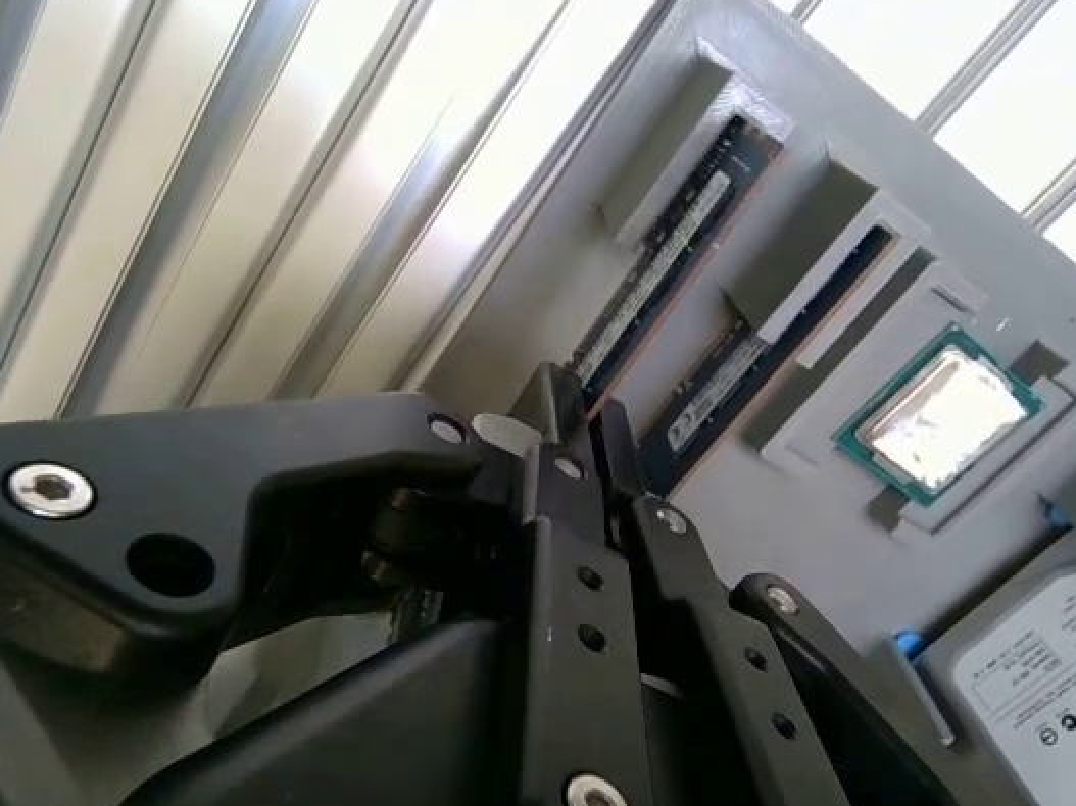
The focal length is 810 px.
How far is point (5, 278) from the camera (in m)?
0.174
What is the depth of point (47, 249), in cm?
17.1
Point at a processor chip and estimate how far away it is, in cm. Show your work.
Pixel: (954, 403)
Edge pixels: (880, 476), (997, 365)
Apparent span = √((997 - 880)² + (476 - 365)²) = 161 px
Physical span ≈ 3.6 cm
Distance = focal length · physical span / apparent span = 810 · 3.6 / 161 = 18.1 cm
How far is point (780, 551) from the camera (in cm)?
22.3
